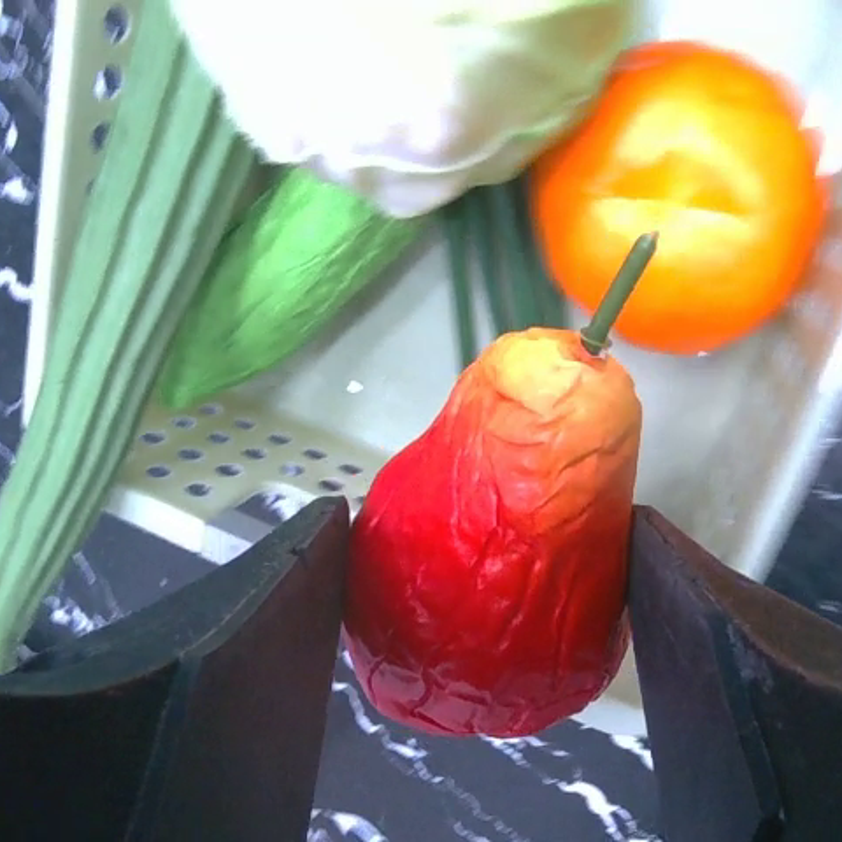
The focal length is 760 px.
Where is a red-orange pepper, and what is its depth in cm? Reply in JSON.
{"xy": [486, 621], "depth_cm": 12.4}
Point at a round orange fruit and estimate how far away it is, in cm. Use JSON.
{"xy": [683, 162], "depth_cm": 18.2}
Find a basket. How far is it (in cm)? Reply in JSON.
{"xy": [192, 469], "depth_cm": 23.8}
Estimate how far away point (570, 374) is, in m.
0.123
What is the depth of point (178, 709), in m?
0.065
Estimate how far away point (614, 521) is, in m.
0.130
